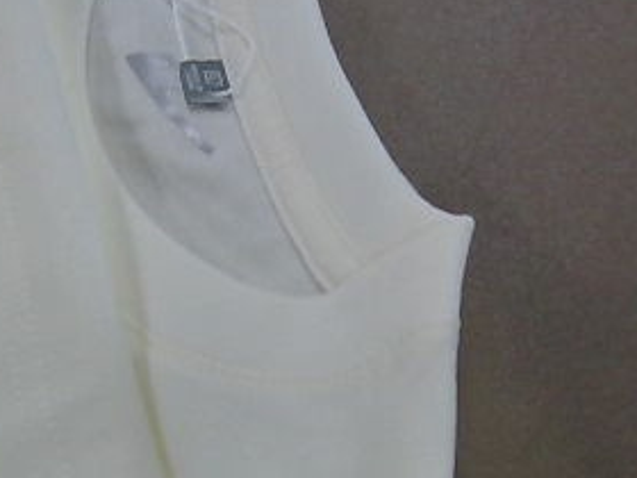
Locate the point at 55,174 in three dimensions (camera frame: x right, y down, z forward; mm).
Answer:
(-66, -16, 266)

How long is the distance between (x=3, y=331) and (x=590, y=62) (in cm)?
15.9

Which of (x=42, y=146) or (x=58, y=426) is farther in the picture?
(x=42, y=146)

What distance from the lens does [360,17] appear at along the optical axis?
0.926 ft

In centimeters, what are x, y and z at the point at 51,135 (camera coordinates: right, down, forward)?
(-6.8, -2.6, 27.1)

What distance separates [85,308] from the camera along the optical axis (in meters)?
0.25

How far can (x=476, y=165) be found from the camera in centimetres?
26.1

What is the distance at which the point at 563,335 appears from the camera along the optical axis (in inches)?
9.49

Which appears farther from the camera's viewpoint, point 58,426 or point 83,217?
point 83,217

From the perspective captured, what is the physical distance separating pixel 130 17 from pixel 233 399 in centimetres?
11.1

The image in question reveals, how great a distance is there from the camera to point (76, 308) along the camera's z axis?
0.822 ft

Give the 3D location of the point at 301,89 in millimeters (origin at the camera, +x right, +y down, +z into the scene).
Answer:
(-4, -38, 273)

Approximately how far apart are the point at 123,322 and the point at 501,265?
90mm

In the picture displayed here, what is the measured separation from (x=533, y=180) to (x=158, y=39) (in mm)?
103

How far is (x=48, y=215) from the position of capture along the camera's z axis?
0.859ft

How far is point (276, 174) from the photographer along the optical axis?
262mm

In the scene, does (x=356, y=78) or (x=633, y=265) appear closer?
(x=633, y=265)

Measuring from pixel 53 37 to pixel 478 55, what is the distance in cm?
11.1

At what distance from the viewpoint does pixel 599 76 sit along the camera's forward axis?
10.56 inches

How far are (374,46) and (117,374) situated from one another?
10.7 cm

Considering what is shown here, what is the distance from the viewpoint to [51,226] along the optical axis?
0.26 meters
